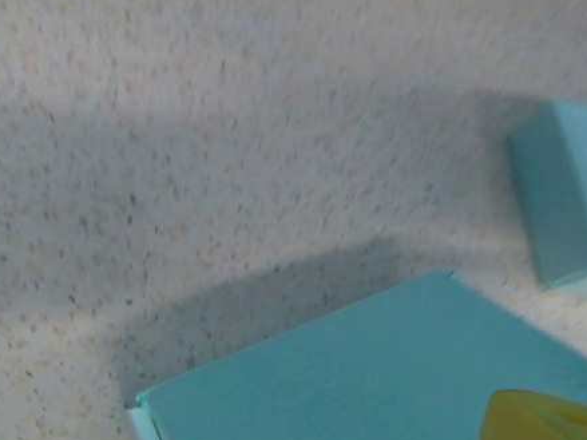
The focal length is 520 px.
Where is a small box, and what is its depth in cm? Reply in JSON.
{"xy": [579, 155], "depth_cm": 28.0}
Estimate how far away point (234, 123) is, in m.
0.290
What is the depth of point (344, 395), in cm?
17.6
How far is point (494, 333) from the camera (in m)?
0.195
